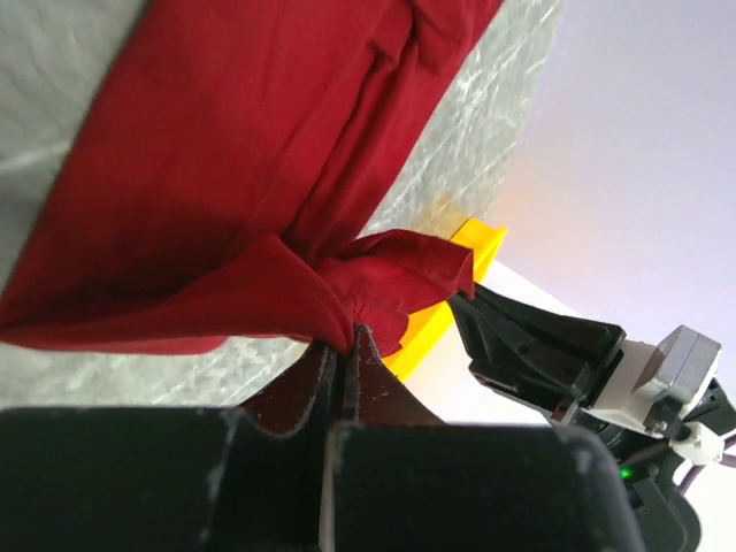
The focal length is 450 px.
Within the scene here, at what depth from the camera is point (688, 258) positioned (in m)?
0.626

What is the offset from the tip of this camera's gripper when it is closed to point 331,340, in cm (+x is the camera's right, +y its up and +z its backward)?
(-0.3, 0.1, 2.8)

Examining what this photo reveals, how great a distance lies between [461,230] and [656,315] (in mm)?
365

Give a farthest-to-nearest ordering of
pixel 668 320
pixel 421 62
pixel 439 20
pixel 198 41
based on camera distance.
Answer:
1. pixel 668 320
2. pixel 421 62
3. pixel 439 20
4. pixel 198 41

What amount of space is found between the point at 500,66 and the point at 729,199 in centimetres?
32.7

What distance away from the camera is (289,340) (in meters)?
0.439

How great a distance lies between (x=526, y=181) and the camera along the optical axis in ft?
2.450

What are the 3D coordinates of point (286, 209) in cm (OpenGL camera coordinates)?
(-5.1, 4.4, -29.0)

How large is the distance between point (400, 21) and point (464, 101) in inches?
7.59

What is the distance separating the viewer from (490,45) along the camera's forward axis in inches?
15.60

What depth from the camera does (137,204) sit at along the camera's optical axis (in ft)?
0.643

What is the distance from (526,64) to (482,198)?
257 millimetres

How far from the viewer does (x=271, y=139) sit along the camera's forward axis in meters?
0.236

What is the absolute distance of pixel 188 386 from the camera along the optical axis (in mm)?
332

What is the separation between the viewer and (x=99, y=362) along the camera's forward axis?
0.239 meters

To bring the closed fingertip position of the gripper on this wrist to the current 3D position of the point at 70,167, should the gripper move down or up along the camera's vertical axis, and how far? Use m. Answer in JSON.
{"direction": "up", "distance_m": 0.058}

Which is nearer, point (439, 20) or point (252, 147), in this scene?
point (252, 147)

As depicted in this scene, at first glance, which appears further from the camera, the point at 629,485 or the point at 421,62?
the point at 629,485

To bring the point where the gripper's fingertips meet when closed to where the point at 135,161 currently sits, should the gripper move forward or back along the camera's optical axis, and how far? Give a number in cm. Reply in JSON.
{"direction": "forward", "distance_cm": 3.1}

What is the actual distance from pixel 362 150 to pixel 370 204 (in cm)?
7.0

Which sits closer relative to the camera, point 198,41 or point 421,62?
point 198,41

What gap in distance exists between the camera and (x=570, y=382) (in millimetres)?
290

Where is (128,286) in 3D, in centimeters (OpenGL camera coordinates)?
(-11.8, -0.4, -22.2)

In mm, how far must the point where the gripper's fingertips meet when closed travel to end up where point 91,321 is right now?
121

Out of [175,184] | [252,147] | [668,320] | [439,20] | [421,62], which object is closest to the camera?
[175,184]

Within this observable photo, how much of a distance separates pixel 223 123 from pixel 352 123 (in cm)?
10.2

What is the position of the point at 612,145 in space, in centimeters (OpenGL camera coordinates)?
(32.3, 17.5, -58.6)
